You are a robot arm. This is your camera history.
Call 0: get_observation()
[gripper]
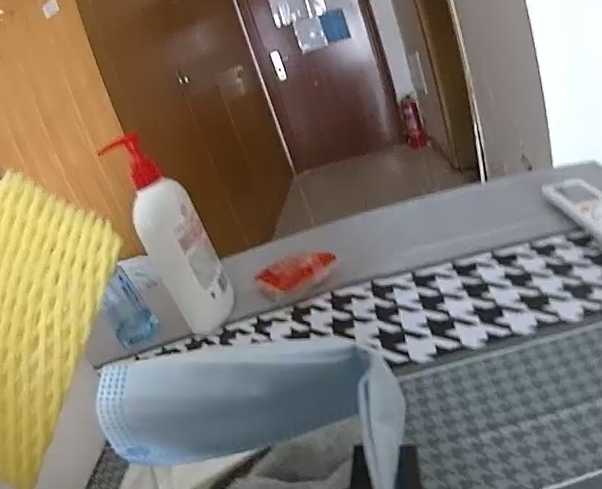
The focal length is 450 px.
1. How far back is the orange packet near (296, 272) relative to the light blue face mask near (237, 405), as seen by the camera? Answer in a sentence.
From the viewpoint, the orange packet near (296, 272) is farther than the light blue face mask near (237, 405) by approximately 28.9 cm.
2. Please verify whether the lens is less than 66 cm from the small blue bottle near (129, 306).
yes
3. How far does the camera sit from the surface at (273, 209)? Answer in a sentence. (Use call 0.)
The surface at (273, 209) has a depth from the camera of 297.5 cm.
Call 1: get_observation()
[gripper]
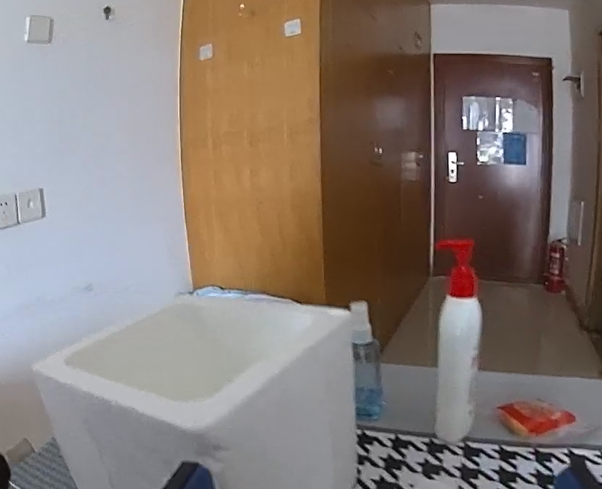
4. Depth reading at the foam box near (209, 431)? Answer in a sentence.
The camera sees the foam box near (209, 431) at a depth of 18.5 cm.
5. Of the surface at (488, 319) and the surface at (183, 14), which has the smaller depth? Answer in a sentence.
Of the surface at (488, 319) and the surface at (183, 14), the lower depth value goes to the surface at (183, 14).
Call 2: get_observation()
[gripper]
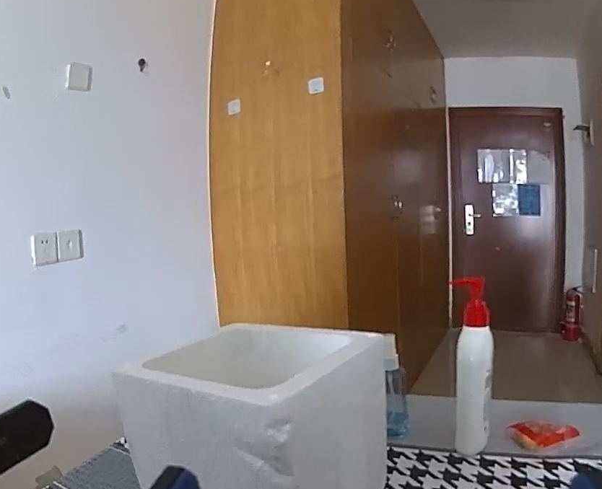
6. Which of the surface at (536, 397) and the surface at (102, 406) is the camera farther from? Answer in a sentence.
Between the surface at (102, 406) and the surface at (536, 397), the one that lies farther from the camera is the surface at (536, 397).
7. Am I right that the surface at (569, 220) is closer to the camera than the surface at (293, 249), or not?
no
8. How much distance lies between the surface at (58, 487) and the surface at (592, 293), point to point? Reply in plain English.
Straight-line distance, the surface at (58, 487) to the surface at (592, 293): 348.0 cm.
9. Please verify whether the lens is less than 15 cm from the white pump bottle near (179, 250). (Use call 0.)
no
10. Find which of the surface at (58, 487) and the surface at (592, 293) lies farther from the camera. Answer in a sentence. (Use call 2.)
Given the surface at (58, 487) and the surface at (592, 293), the farther one from the lens is the surface at (592, 293).
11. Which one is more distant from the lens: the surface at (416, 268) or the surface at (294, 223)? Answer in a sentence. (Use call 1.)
Between the surface at (416, 268) and the surface at (294, 223), the more distant from the lens is the surface at (416, 268).
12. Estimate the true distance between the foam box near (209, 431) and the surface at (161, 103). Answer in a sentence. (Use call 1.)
Between the foam box near (209, 431) and the surface at (161, 103), the distance is 160.4 cm.
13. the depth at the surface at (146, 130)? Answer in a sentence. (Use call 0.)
The distance from the camera to the surface at (146, 130) is 153.3 cm.
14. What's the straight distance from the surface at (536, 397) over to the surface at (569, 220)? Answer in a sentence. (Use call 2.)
Going straight from the surface at (536, 397) to the surface at (569, 220) covers 189.4 cm.
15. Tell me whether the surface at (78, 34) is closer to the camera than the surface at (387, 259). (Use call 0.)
no
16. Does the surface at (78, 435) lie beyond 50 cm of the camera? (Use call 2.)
yes
